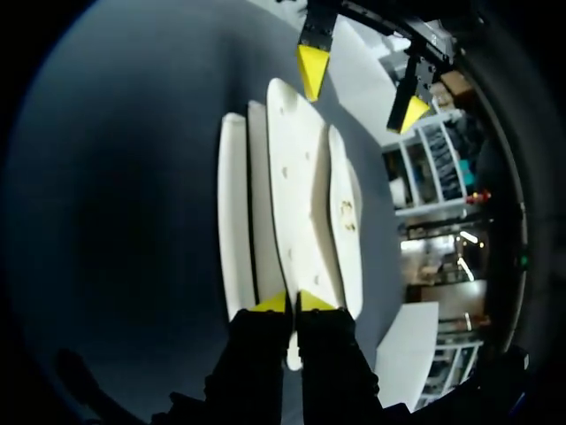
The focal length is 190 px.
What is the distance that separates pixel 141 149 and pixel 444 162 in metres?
2.73

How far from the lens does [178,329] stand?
0.311 feet

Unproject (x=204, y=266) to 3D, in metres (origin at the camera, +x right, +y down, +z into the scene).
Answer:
(-0.062, 0.032, 0.121)

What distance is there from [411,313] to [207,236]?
0.63m

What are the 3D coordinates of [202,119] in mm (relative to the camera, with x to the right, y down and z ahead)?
(-77, -88, 133)

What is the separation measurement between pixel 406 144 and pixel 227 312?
3102 mm

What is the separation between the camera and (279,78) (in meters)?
0.22

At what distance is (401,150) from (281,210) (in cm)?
321.8

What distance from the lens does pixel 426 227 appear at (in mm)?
2075

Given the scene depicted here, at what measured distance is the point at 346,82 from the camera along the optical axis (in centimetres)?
36.0

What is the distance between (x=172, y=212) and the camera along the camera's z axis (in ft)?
0.36

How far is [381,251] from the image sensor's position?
16.04 inches

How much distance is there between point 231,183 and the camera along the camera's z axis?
0.14 m

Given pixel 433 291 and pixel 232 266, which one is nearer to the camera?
pixel 232 266

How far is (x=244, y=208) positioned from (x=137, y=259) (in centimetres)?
8.6

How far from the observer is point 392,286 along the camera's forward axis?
462mm

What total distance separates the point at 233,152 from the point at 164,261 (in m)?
0.10

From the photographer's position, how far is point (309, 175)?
13.3 cm

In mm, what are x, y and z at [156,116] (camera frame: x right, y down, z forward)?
(-105, -81, 101)

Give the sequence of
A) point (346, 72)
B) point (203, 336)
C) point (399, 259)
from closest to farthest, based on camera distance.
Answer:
point (203, 336) → point (346, 72) → point (399, 259)

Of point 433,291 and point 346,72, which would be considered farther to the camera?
point 433,291

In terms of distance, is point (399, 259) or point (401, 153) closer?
point (399, 259)

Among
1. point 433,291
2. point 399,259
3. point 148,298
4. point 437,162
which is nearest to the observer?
point 148,298
